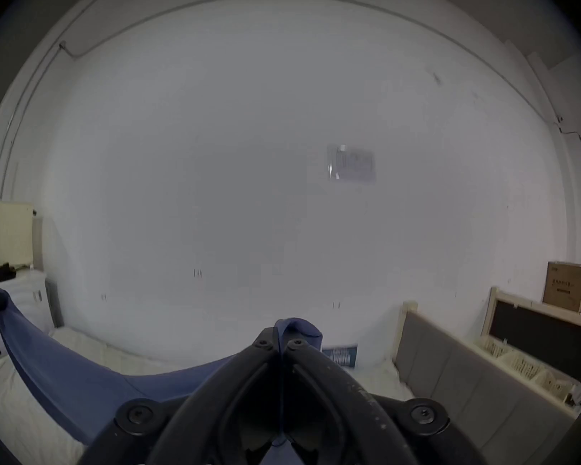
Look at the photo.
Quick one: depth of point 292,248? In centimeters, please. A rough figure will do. 80 centimeters
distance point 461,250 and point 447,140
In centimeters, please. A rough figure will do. 57 centimeters
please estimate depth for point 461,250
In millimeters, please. 792 millimeters
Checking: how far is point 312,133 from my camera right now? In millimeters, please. 800 millimeters
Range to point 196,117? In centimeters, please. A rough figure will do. 76 centimeters
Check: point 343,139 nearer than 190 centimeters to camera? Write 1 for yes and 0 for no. 1
